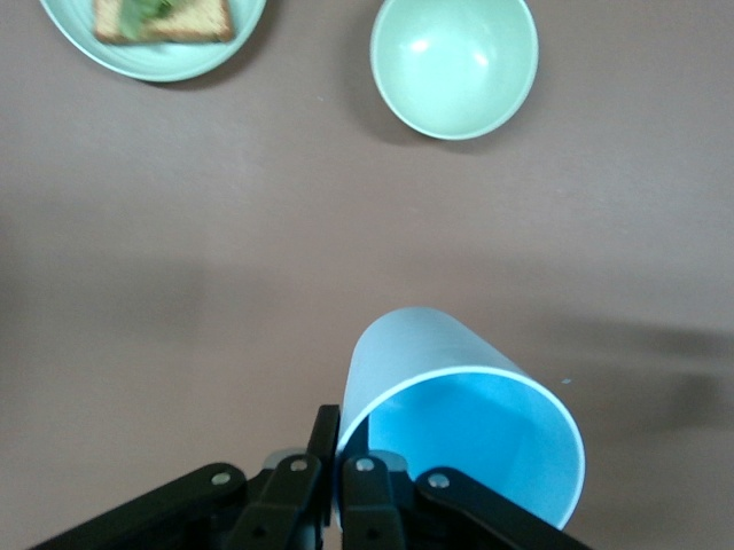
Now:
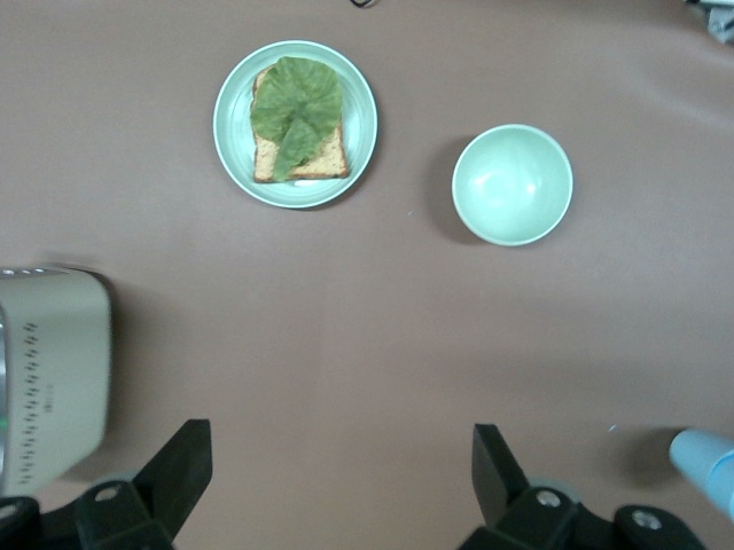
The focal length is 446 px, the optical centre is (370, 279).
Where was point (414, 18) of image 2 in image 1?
out of view
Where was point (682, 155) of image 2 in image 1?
[683, 28]
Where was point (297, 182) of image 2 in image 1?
[163, 46]
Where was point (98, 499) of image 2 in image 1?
on the gripper
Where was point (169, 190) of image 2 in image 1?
out of view
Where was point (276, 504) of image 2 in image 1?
[156, 471]
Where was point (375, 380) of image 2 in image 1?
[276, 320]
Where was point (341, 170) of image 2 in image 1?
[221, 28]
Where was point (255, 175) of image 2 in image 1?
[96, 29]
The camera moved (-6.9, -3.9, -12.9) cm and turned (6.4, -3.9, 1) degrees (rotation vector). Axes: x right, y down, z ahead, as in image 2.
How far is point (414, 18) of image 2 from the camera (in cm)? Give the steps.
Same point in image 1: out of view, so can't triangulate
Depth by eye ≈ 54.1 cm
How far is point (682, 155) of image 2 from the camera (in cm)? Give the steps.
Same point in image 1: (683, 28)
Lens distortion: small
Corrected for the turn = (683, 28) rotated by (-6.4, 3.9, -1) degrees = (707, 74)
Disparity in y = 74 − 155 = -81 px
Pixels from centre = 74 − 279 = -205 px
Depth = (focal length × move down − pixels from centre × move ahead) ÷ disparity = (446 × (-3.9) − (-205) × (-12.9)) ÷ (-81) = (-1739.4 − 2644.5) ÷ (-81) = -4383.9 ÷ (-81) = 54.1 cm
